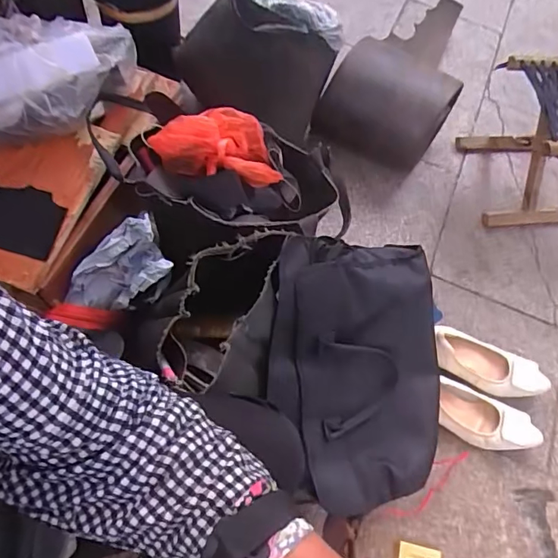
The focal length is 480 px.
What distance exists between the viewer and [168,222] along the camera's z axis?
0.747 meters

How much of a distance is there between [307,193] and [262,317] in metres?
0.267

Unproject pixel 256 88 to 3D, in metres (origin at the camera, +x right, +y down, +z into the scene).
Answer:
(-0.049, -0.406, 1.017)

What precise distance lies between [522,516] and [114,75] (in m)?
0.972

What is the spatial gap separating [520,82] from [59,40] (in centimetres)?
101.1

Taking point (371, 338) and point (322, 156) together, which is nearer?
point (371, 338)

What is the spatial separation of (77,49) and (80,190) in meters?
0.214

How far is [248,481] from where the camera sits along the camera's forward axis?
292mm

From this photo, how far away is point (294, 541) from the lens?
0.877 feet

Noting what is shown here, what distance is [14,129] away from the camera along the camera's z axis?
68.5cm

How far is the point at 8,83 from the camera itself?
65.6 cm

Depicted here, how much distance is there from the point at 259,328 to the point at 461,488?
44.6 centimetres

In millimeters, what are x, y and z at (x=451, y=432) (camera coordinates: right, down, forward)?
(286, 255, 790)

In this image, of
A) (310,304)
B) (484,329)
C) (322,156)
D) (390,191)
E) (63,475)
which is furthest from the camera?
(390,191)

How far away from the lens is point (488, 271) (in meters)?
0.964

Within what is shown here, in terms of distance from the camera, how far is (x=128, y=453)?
0.296 metres

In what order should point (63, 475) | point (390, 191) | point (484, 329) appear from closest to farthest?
point (63, 475)
point (484, 329)
point (390, 191)

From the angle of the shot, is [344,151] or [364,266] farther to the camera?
[344,151]

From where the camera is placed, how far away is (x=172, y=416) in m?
0.316

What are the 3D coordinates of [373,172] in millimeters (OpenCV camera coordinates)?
(212, -240, 1069)

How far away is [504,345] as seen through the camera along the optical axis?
894 millimetres

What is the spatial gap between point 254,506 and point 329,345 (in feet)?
1.376
